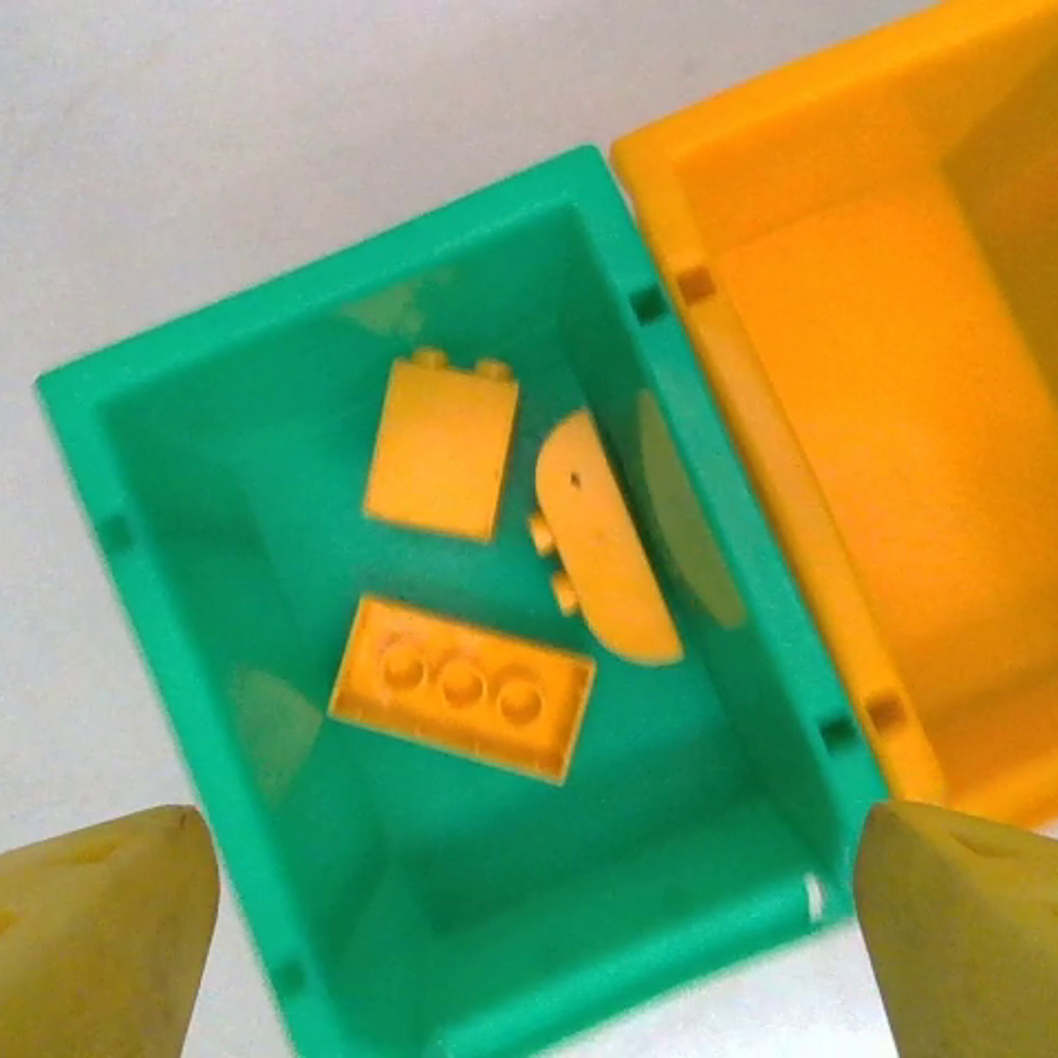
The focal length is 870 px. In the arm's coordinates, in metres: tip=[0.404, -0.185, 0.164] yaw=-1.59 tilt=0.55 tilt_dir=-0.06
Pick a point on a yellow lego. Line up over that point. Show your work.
Yellow lego: at (461, 688)
Where the gripper would land: (519, 711)
Gap right in the picture ≈ -0.015 m
Gap up in the picture ≈ 0.006 m
Picture right, in the arm's axes = (cos(yaw), sin(yaw)) = (cos(-1.59), sin(-1.59)) = (-0.019, -1.000)
Picture up, in the arm's axes = (-sin(yaw), cos(yaw)) = (1.000, -0.019)
Move = gap right · picture right + gap up · picture up = -0.015 · (-0.019, -1.000) + 0.006 · (1.000, -0.019) = (0.006, 0.015) m
Goal = tip + move = (0.404, -0.185) + (0.006, 0.015) = (0.410, -0.170) m
Length of the move = √(0.006² + 0.015²) = 0.016 m
Already lined up (within 0.02 m)? 0.016 < 0.02, so yes
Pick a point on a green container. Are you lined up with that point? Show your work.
Green container: at (446, 904)
Where the gripper would land: (519, 711)
Gap right in the picture ≈ -0.021 m
Gap up in the picture ≈ -0.052 m
Picture right, in the arm's axes = (cos(yaw), sin(yaw)) = (cos(-1.59), sin(-1.59)) = (-0.019, -1.000)
Picture up, in the arm's axes = (-sin(yaw), cos(yaw)) = (1.000, -0.019)
Move = gap right · picture right + gap up · picture up = -0.021 · (-0.019, -1.000) + (-0.052) · (1.000, -0.019) = (-0.052, 0.022) m
Goal = tip + move = (0.404, -0.185) + (-0.052, 0.022) = (0.352, -0.163) m
Length of the move = √((-0.052)² + 0.022²) = 0.056 m
Lined up (within 0.02 m)? 0.056 ≥ 0.02, so no
